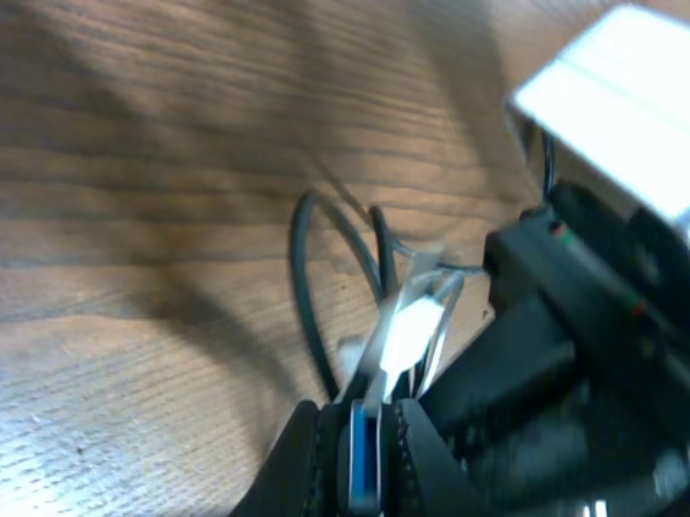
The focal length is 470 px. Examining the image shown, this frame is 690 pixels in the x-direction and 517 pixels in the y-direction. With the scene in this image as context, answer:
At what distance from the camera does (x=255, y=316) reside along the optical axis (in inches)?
7.63

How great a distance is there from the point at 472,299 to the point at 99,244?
0.872 ft

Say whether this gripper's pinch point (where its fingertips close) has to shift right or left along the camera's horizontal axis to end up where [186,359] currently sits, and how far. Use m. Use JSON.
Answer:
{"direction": "left", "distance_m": 0.059}

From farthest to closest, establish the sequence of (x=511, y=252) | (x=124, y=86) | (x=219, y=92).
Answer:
1. (x=219, y=92)
2. (x=124, y=86)
3. (x=511, y=252)

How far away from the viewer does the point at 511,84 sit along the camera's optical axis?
384 mm

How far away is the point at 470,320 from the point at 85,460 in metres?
0.27

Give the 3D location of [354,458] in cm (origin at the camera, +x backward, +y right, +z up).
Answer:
(-7.4, 0.2, -3.2)

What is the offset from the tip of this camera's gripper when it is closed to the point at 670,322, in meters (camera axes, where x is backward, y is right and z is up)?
(-0.007, 0.072, 0.019)

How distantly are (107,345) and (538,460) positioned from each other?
12.9cm

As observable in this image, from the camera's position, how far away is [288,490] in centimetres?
6.0

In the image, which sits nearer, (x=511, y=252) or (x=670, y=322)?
(x=670, y=322)

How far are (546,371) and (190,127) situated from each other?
0.14 meters

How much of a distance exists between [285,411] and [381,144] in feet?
0.48

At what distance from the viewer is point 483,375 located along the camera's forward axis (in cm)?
10.7

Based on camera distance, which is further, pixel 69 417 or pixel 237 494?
pixel 237 494

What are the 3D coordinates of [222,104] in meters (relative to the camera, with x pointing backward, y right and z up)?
(-0.177, -0.046, 0.058)

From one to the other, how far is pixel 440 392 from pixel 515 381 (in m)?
0.02

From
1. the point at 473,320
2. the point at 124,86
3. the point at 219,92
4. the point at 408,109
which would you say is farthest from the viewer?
the point at 473,320

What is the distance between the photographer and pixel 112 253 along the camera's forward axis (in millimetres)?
149

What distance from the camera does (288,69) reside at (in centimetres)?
20.1

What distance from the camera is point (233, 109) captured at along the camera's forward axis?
0.595 ft

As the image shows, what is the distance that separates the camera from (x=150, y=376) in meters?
0.16

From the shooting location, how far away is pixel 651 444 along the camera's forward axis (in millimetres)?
88

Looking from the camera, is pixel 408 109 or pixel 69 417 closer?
pixel 69 417

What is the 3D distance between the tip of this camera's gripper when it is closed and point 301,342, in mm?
121

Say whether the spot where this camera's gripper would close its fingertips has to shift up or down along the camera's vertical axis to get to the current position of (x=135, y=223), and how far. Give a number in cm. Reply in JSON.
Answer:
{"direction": "up", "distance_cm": 4.5}

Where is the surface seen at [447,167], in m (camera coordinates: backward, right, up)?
(-0.308, 0.068, 0.061)
